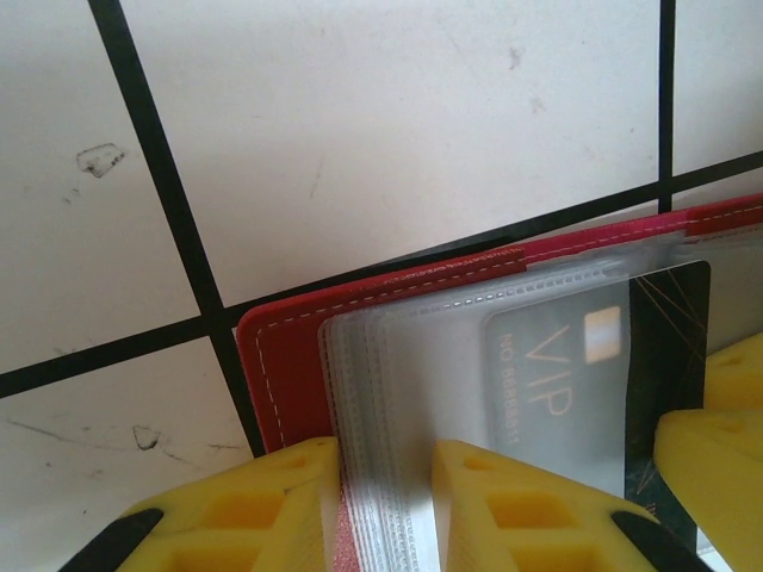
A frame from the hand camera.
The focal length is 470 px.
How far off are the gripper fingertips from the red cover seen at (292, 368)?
2.8 cm
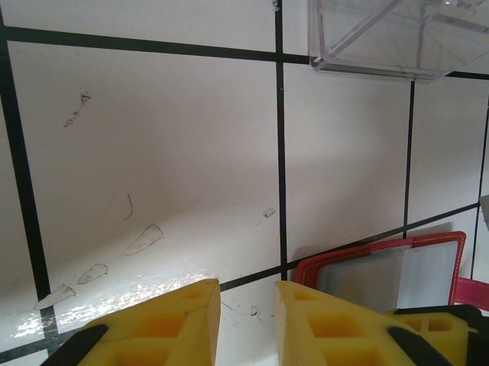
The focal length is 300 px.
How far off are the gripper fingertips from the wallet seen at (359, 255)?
10.2 cm
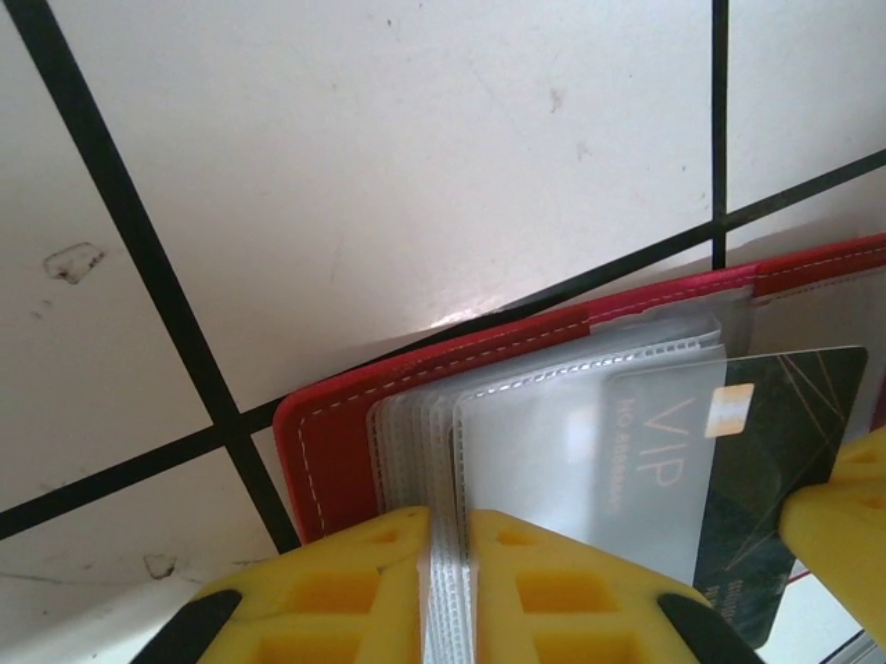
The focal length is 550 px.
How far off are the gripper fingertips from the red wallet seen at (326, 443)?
2.8 cm
